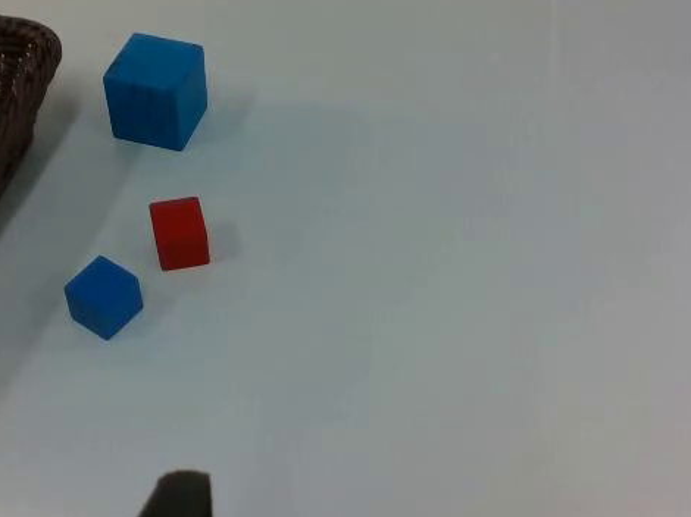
If the camera were level and pointing due north, would the large blue block seen at (156, 90) be toward the west or east?
[a] west
[b] east
-> [a]
Compared with the large blue block seen at (156, 90), is the red block seen at (178, 232) the object that calls for a narrower grip from the robot hand?
[a] no
[b] yes
-> [b]
Which border of the image, right or left, is farther from the large blue block seen at (156, 90)?
[a] right
[b] left
-> [a]
To get the red block seen at (178, 232) out of the picture by the longest sideways route, do I slide it left or right?
[a] left
[b] right
-> [b]
Compared with the red block seen at (178, 232), is the large blue block seen at (156, 90) the object that calls for a narrower grip from the robot hand?
[a] no
[b] yes
-> [a]
